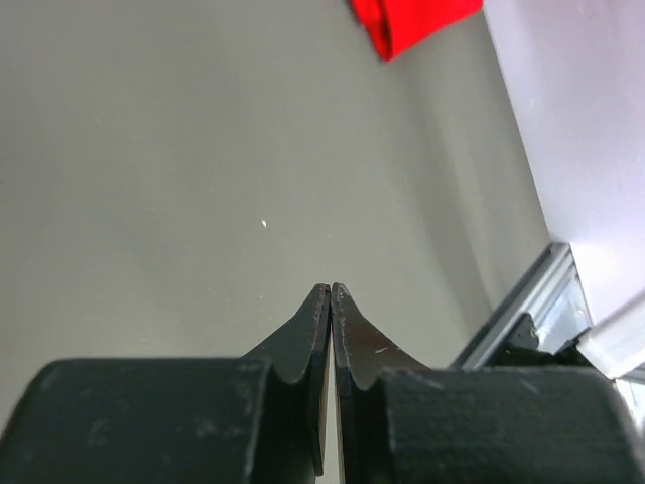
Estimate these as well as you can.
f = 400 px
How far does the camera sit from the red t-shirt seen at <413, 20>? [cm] 47.7 cm
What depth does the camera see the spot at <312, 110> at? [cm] 41.6 cm
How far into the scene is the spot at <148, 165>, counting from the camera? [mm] 317 mm
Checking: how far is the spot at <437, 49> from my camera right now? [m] 0.548 m
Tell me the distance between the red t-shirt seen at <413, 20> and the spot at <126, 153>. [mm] 373 mm
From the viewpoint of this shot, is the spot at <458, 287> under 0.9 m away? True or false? true
